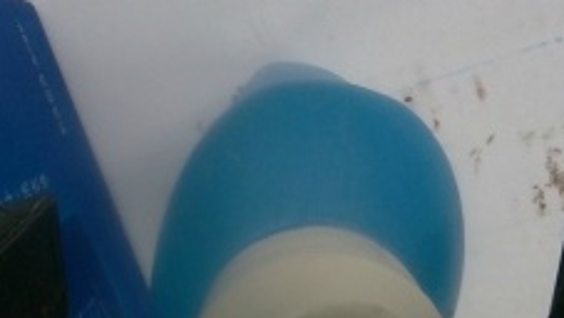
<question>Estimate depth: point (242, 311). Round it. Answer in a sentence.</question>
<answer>In this image, the depth of point (242, 311) is roughly 6 cm.</answer>
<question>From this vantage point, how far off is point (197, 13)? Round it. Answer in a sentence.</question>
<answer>The distance from the camera to point (197, 13) is 24 cm.</answer>
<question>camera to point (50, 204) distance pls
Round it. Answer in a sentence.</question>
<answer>Relative to the camera, point (50, 204) sits at a depth of 9 cm.</answer>
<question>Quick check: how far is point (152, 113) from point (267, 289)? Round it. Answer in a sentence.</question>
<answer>From point (152, 113) to point (267, 289) it is 20 cm.</answer>
